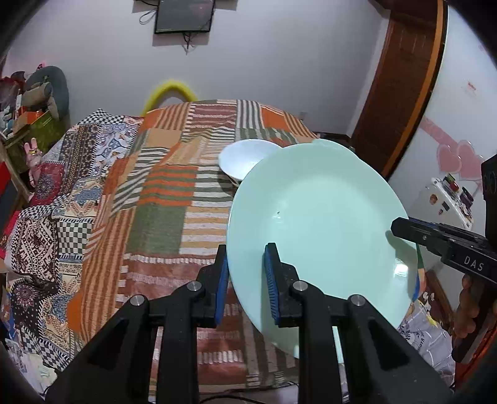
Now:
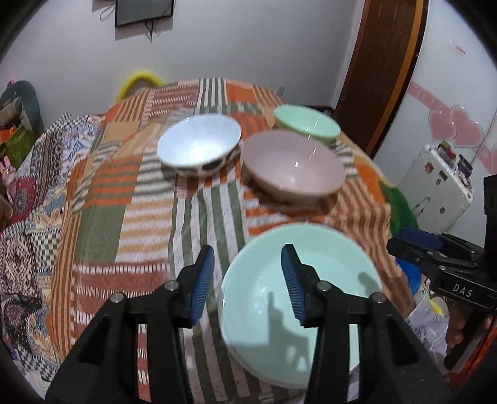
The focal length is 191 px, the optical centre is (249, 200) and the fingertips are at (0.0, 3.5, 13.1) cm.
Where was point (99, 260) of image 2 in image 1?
[160, 252]
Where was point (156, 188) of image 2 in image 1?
[215, 196]
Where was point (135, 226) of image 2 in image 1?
[198, 225]
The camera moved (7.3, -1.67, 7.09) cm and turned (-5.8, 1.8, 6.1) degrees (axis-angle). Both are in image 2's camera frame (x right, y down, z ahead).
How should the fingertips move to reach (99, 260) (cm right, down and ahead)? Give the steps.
In image 1: (160, 252)
Lens distortion: too large to triangulate
Depth ≈ 19.7 cm
Right of the camera ≈ -21.1 cm
Down from the camera ≈ 8.4 cm
Offset = (right, down, depth) - fingertips = (-21.1, 8.4, 19.7) - (0.0, 3.5, 13.1) = (-21.1, 4.9, 6.6) cm
Between the fingers? no
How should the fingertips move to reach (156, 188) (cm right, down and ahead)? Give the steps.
In image 1: (215, 196)
Lens distortion: too large to triangulate
Depth ≈ 28.4 cm
Right of the camera ≈ -15.1 cm
Down from the camera ≈ -2.1 cm
Offset = (right, down, depth) - fingertips = (-15.1, -2.1, 28.4) - (0.0, 3.5, 13.1) = (-15.1, -5.6, 15.3) cm
Between the fingers? no
